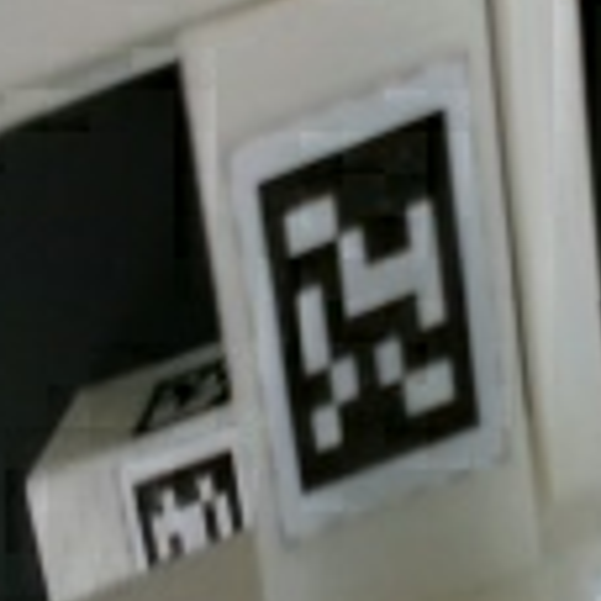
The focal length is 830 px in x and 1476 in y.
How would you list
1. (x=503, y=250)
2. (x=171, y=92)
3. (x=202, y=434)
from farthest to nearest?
(x=171, y=92) → (x=202, y=434) → (x=503, y=250)

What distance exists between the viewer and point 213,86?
8.6cm

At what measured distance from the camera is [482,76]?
0.083 meters

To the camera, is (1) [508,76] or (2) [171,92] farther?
(2) [171,92]

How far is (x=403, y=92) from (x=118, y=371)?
12.7cm

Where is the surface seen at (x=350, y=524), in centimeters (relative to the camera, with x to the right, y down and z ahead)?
(0.5, 1.4, 9.0)

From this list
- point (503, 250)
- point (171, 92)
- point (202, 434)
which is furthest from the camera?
point (171, 92)

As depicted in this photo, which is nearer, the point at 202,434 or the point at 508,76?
the point at 508,76

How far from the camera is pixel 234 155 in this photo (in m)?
0.087

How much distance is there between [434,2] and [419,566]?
0.111 ft

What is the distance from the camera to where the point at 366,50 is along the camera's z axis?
0.276ft

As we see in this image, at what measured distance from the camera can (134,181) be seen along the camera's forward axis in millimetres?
191

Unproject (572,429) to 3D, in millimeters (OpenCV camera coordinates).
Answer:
(31, 8, 94)

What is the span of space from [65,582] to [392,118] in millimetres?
110

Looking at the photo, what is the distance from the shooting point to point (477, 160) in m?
0.084

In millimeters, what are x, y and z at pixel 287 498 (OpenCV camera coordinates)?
(-1, 12, 91)

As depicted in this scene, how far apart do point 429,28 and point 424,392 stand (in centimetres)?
2.1

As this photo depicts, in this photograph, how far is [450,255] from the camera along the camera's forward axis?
0.282 feet

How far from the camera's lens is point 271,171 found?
3.42 inches

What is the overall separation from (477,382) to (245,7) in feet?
0.106

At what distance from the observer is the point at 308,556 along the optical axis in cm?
9.1

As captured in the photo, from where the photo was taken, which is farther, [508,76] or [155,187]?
[155,187]

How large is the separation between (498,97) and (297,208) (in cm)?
2.3
